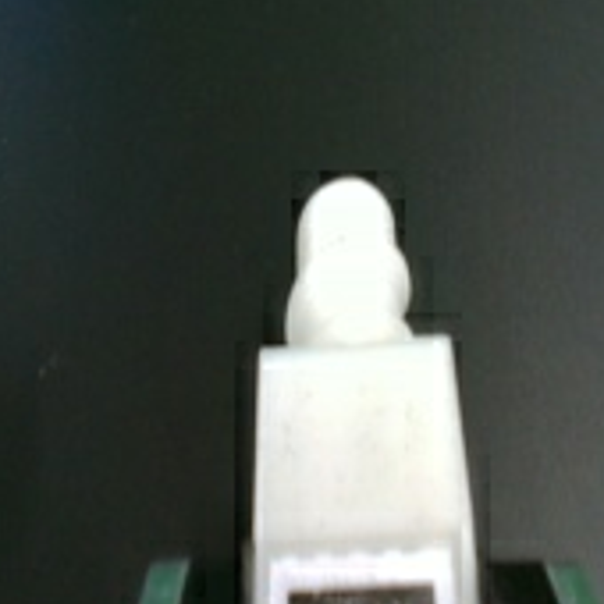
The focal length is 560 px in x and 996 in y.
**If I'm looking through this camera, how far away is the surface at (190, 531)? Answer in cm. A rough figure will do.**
Looks like 11cm.

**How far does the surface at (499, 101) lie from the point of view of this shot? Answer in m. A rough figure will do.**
Roughly 0.15m from the viewpoint.

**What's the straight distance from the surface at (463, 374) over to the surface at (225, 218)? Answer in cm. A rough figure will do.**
Close to 6cm.

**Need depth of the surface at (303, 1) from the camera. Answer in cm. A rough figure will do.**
Looks like 17cm.

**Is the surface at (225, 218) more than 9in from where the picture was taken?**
No

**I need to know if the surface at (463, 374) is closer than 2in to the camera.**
No

